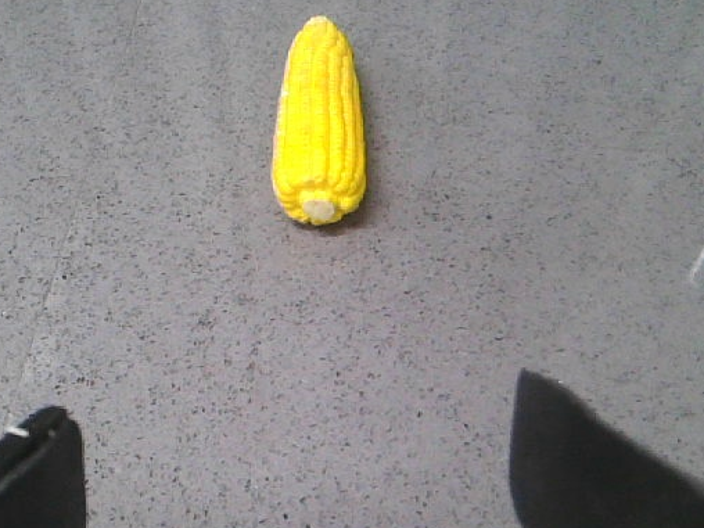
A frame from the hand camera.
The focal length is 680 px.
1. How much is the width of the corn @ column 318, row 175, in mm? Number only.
48
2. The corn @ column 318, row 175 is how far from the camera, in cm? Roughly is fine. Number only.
35
